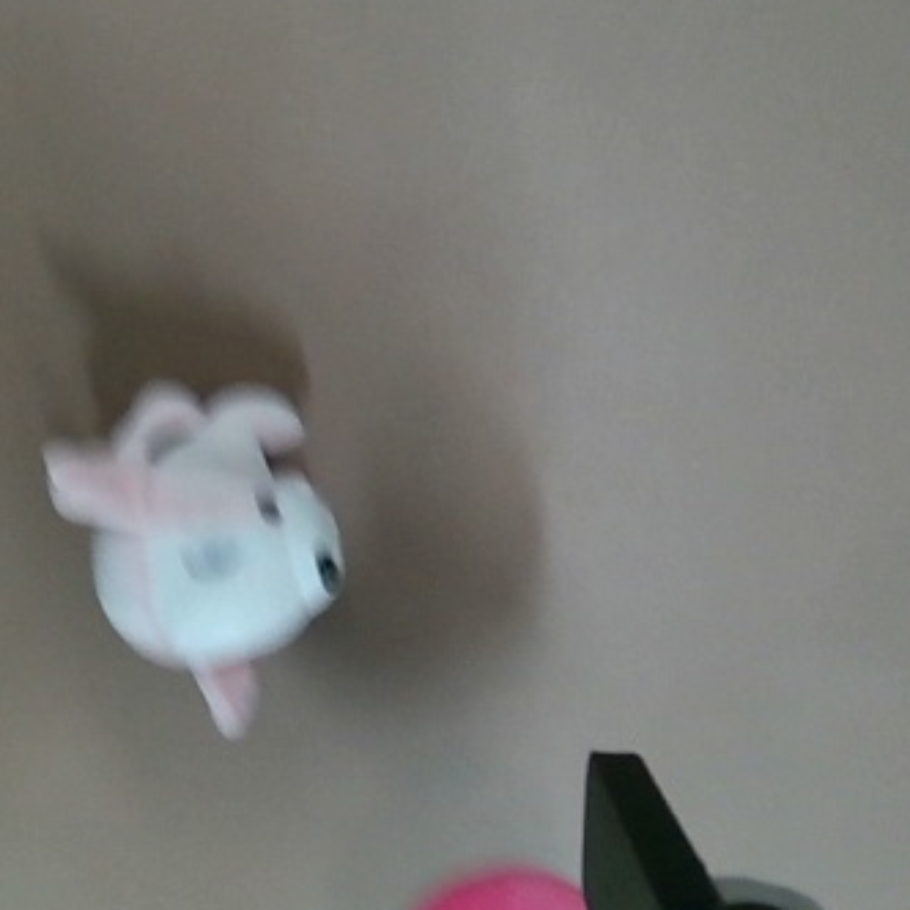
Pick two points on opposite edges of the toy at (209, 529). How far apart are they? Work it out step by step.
Actual size ≈ 16.1 cm
Opposite edges: (143, 389), (268, 654)
Size in the image = sqrt((268 - 143)^2 + (654 - 389)^2) = 293 px
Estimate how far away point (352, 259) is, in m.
0.55
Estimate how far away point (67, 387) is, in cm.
59.6
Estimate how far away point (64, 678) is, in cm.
69.9
